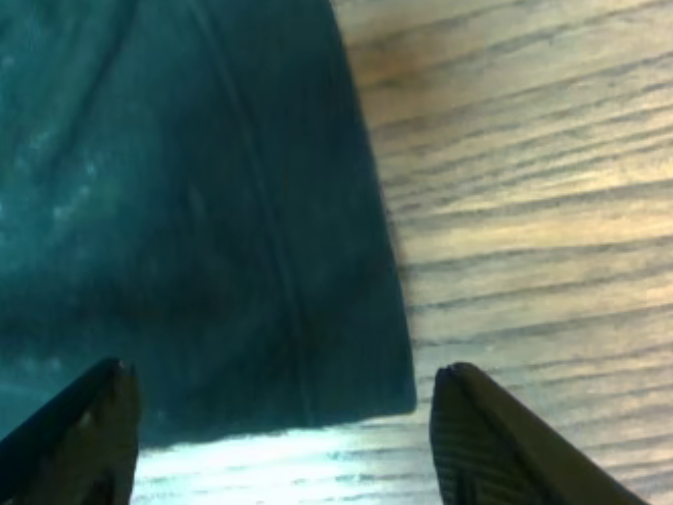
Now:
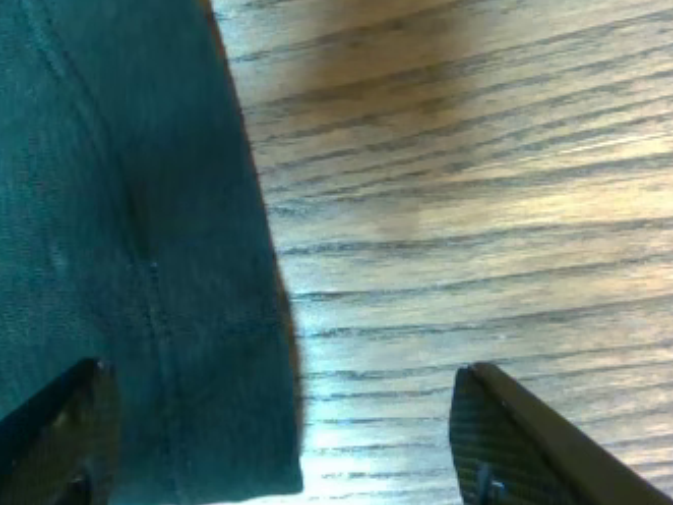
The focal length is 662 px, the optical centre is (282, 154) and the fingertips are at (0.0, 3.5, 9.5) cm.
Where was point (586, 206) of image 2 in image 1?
[557, 233]
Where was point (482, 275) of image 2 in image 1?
[470, 294]
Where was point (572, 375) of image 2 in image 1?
[553, 384]
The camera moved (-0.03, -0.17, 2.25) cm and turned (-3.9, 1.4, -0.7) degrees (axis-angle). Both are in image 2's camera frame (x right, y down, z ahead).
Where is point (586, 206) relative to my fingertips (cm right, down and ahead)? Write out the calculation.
Match in image 1: (557, 233)
Lens distortion: small
With the camera's turn undone = (557, 233) rotated by (3.9, -1.4, 0.7) degrees = (536, 190)
Parallax in x = 536 - 586 = -50 px
Pixels from centre = 536 - 282 = 254 px
Depth = (focal length * move right - pixels from centre * move ahead) / parallax = (662 * (-0.03) - 254 * 2.25) / (-50) = (-19.86 - 571.5) / (-50) = -591.36 / (-50) = 11.8 cm
Right of the camera = (x - centre x) * depth / focal length = (586 - 282) * 11.8 / 662 = 5.4 cm
Down from the camera = (y - centre y) * depth / focal length = (206 - 154) * 11.8 / 662 = 0.9 cm
From the fingertips = (right, down, depth) - fingertips = (5.4, 0.9, 11.8) - (0.0, 3.5, 9.5) = (5.4, -2.6, 2.3) cm
If I closed now, would that point be between the fingertips? no
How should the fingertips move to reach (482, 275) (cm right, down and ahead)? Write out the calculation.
Match in image 1: (470, 294)
Lens distortion: small
With the camera's turn undone = (470, 294) rotated by (3.9, -1.4, 0.7) degrees = (449, 249)
Parallax in x = 449 - 482 = -33 px
Pixels from centre = 449 - 282 = 167 px
Depth = (focal length * move right - pixels from centre * move ahead) / parallax = (662 * (-0.03) - 167 * 2.25) / (-33) = (-19.86 - 375.75) / (-33) = -395.61 / (-33) = 12.0 cm
Right of the camera = (x - centre x) * depth / focal length = (482 - 282) * 12.0 / 662 = 3.6 cm
Down from the camera = (y - centre y) * depth / focal length = (275 - 154) * 12.0 / 662 = 2.2 cm
From the fingertips = (right, down, depth) - fingertips = (3.6, 2.2, 12.0) - (0.0, 3.5, 9.5) = (3.6, -1.3, 2.5) cm
If I closed now, would that point be between the fingertips? no
